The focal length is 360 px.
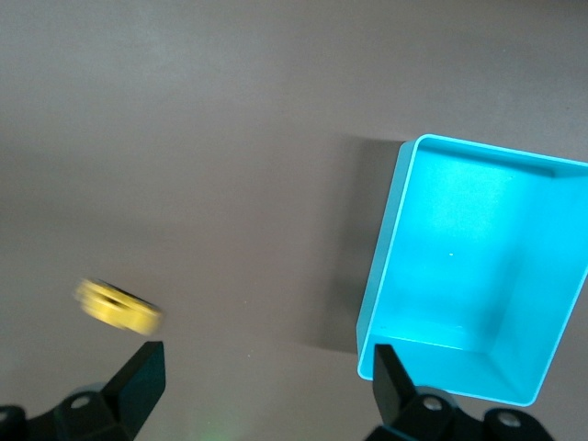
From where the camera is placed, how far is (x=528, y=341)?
48.8cm

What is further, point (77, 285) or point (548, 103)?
point (77, 285)

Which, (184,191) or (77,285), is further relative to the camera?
(77,285)

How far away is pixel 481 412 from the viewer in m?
0.594

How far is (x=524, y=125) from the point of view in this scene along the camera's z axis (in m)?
0.481

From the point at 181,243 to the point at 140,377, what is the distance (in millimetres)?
431

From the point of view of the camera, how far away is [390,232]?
436mm

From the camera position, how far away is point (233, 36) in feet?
1.530

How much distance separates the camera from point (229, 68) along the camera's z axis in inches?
18.76

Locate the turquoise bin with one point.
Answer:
(386,266)

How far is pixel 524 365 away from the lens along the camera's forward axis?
0.489 m

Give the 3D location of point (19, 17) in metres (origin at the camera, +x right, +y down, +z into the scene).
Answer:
(-0.367, -0.271, 0.470)

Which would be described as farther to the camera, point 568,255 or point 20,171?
point 20,171

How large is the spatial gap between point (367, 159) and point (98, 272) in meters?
0.448

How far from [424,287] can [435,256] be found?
0.166 ft

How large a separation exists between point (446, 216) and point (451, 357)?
218mm

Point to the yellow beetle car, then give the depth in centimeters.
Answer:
[118,307], 55.7 centimeters

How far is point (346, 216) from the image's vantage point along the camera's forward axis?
52.1cm

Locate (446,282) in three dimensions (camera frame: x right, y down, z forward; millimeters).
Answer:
(228, 92, 538)
